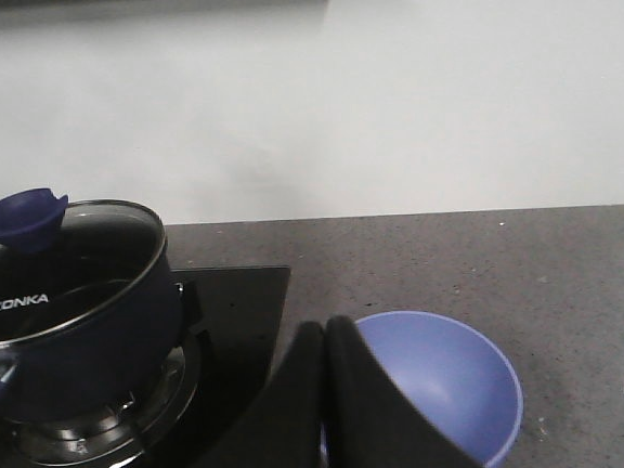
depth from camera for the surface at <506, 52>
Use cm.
57.2cm
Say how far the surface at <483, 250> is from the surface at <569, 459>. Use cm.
25.1cm
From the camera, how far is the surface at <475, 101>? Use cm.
60.4cm
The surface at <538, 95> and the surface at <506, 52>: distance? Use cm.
6.7cm
